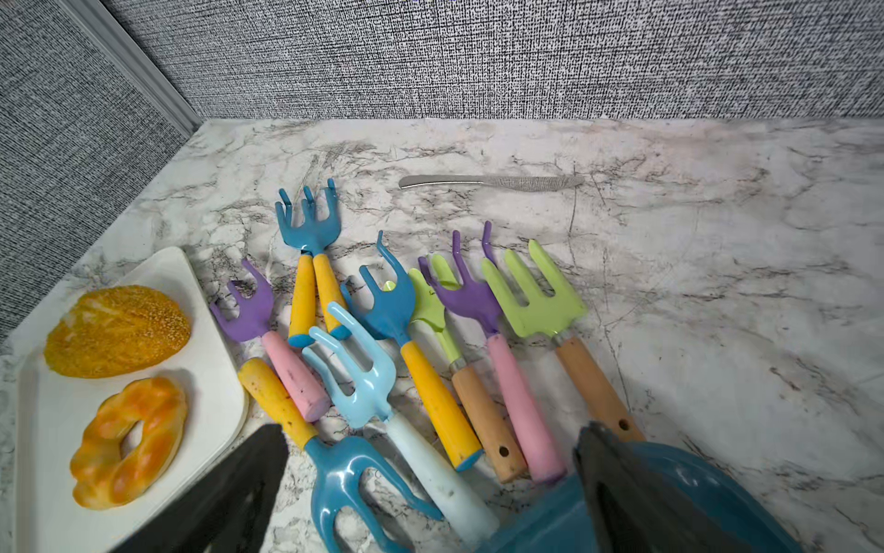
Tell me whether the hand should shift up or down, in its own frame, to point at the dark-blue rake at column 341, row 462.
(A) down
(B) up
A

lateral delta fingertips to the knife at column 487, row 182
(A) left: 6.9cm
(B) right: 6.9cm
B

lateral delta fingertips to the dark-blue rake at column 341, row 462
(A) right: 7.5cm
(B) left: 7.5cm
B

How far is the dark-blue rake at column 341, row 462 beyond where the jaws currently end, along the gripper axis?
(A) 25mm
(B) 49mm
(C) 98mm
C

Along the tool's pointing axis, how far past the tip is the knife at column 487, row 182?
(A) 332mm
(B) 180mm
A

